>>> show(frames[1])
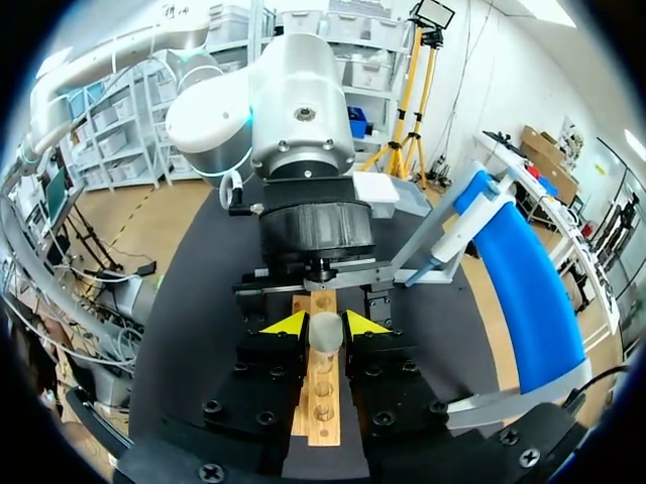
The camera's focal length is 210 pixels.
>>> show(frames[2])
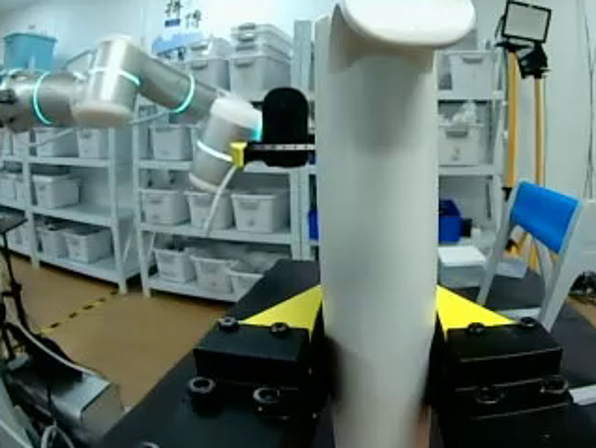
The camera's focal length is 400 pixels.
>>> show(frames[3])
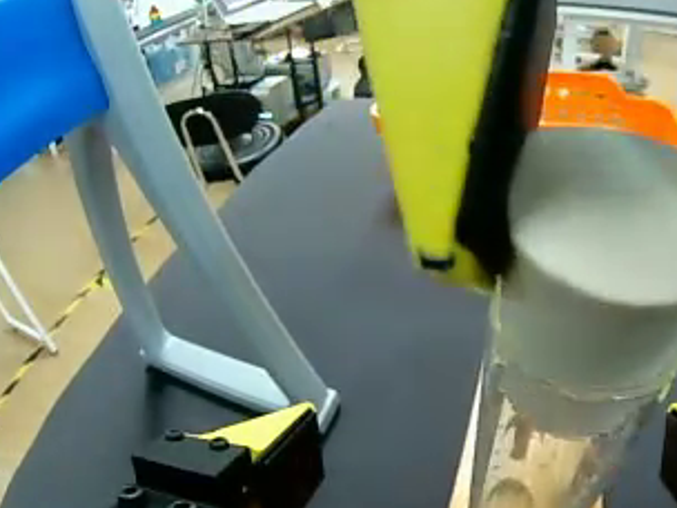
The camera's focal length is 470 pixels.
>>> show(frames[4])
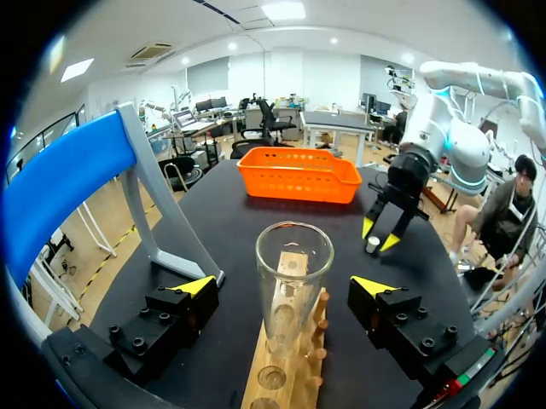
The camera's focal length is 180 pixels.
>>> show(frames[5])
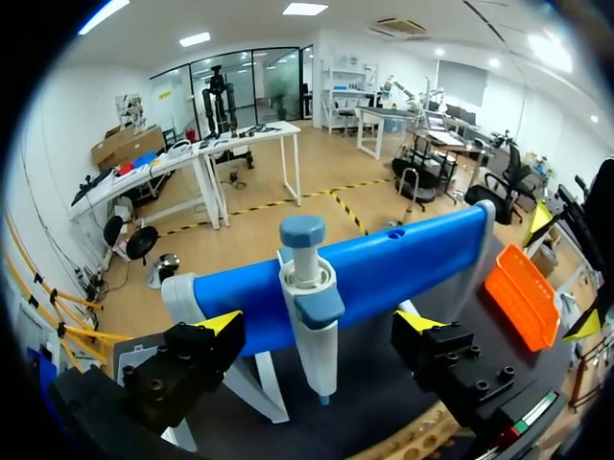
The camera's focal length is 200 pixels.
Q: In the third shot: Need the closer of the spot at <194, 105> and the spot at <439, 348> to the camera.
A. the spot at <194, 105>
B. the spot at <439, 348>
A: B. the spot at <439, 348>
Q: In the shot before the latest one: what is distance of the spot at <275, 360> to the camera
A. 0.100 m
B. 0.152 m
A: B. 0.152 m
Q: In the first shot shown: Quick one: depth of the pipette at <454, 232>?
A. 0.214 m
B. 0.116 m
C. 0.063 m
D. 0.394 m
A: A. 0.214 m
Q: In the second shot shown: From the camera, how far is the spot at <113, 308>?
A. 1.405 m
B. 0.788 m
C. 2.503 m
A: C. 2.503 m
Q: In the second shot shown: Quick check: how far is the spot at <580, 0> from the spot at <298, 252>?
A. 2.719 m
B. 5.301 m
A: A. 2.719 m
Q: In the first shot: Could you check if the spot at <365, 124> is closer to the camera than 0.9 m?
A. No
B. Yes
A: A. No
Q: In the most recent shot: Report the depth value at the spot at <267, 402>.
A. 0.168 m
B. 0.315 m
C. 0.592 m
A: A. 0.168 m
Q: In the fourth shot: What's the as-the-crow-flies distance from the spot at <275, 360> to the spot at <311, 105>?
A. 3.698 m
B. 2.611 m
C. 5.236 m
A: C. 5.236 m
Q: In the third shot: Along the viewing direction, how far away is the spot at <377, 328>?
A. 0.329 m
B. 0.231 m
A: A. 0.329 m
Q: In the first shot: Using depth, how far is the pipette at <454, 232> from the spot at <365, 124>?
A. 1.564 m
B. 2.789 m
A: A. 1.564 m
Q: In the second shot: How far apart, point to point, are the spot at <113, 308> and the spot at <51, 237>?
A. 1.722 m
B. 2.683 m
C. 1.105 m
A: C. 1.105 m
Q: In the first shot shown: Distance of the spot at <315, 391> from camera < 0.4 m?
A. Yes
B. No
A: A. Yes
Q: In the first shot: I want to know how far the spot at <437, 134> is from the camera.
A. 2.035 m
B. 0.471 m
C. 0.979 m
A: A. 2.035 m
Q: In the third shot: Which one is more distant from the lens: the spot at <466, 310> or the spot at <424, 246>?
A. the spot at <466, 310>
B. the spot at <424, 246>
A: A. the spot at <466, 310>
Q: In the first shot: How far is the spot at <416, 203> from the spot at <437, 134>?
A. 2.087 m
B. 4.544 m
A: A. 2.087 m
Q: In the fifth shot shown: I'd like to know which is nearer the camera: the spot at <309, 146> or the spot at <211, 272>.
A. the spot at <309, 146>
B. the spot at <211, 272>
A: B. the spot at <211, 272>
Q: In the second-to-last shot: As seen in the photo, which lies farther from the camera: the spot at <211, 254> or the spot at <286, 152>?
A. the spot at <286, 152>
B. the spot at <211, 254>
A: A. the spot at <286, 152>
